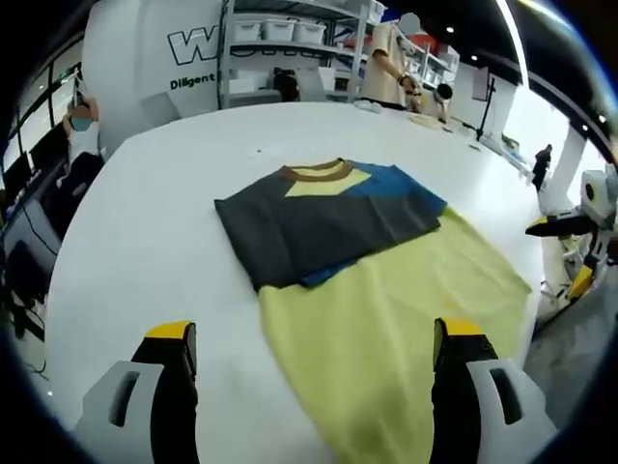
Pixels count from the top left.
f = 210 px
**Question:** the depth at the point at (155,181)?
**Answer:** 28.7 cm.

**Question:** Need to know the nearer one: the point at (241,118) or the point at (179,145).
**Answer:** The point at (179,145).

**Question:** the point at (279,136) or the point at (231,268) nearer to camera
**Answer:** The point at (231,268).

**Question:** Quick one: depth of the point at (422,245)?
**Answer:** 21.4 cm.

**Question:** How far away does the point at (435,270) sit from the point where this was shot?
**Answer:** 18.9 cm.

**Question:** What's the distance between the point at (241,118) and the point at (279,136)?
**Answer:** 24.0 cm.

